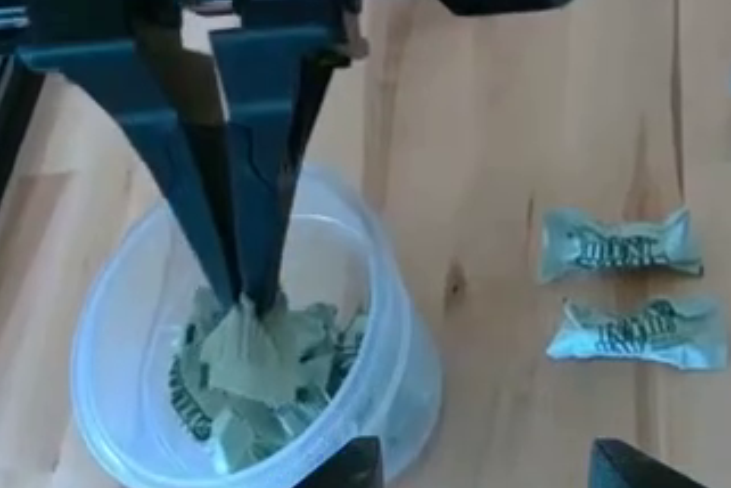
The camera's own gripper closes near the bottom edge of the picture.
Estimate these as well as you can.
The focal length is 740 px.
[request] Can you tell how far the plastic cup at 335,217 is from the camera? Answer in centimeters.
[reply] 22.5 centimeters
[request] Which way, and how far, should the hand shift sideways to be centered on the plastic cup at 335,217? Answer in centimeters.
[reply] 3.7 centimeters left
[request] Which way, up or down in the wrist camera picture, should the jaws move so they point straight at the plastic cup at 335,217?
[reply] Up
